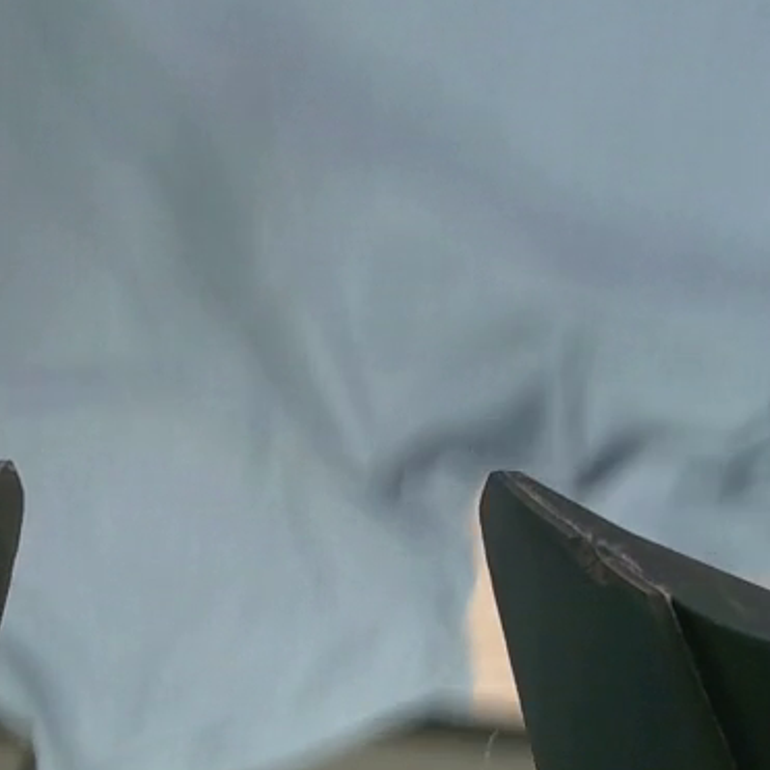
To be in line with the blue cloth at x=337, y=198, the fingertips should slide 2.5 centimeters to the right.
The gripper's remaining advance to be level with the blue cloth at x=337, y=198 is 14.3 centimeters.
